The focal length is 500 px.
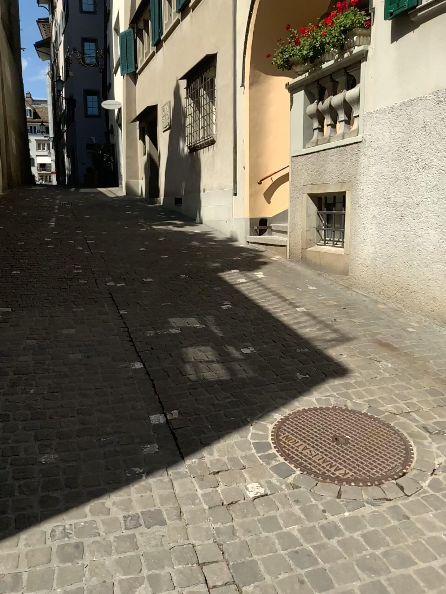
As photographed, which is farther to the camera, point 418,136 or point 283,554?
point 418,136

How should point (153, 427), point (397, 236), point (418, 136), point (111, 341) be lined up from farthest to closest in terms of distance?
point (397, 236), point (418, 136), point (111, 341), point (153, 427)

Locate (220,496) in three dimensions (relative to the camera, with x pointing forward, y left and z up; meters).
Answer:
(2.20, 0.01, -0.89)

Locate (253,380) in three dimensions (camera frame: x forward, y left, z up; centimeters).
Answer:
(333, -20, -57)

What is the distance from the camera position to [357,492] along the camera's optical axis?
225 centimetres

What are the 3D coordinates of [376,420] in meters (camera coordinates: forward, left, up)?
(2.85, -0.88, -0.72)

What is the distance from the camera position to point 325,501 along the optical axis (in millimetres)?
2180

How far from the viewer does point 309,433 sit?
8.83 feet

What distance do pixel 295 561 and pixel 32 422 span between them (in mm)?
1589

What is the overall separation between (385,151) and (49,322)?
3556 mm

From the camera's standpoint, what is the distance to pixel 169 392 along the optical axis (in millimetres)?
3160

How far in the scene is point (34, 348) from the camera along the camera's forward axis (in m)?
3.73

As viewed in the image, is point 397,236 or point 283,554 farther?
point 397,236

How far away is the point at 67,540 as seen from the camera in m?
1.89

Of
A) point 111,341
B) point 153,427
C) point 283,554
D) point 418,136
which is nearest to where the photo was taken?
point 283,554

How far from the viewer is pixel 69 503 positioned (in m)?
2.09

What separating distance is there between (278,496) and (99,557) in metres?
0.80

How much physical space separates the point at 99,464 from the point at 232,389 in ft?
3.48

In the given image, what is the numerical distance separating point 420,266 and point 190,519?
3314 millimetres

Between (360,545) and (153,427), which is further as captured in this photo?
(153,427)

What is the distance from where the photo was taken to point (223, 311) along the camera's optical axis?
188 inches

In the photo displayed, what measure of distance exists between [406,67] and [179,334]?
3.22 metres

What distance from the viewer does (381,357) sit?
3.70m
